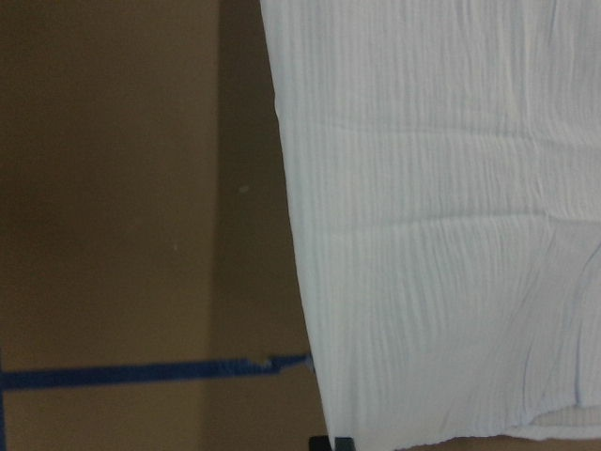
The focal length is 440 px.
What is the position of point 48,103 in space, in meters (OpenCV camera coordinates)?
(-0.123, -0.060, 0.212)

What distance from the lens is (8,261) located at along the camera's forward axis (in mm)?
214

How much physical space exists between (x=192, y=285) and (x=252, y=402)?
74 millimetres

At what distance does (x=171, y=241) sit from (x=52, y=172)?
6.6 cm

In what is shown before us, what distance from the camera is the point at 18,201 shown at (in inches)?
8.35

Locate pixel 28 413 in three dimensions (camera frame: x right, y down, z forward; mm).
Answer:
(-139, 95, 221)

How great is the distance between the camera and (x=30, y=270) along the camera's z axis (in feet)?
0.71

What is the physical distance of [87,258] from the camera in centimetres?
22.1

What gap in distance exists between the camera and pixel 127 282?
22.5 cm

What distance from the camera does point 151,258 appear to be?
8.88 inches

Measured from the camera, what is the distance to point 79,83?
213mm

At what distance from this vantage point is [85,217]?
0.22 meters

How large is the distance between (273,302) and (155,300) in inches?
2.44

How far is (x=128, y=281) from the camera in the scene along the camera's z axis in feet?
0.74

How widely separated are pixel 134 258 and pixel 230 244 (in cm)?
4.9

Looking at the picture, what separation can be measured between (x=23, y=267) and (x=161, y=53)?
0.414 feet

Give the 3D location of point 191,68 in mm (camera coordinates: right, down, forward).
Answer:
(-55, -80, 220)

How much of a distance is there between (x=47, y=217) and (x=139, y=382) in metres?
0.10
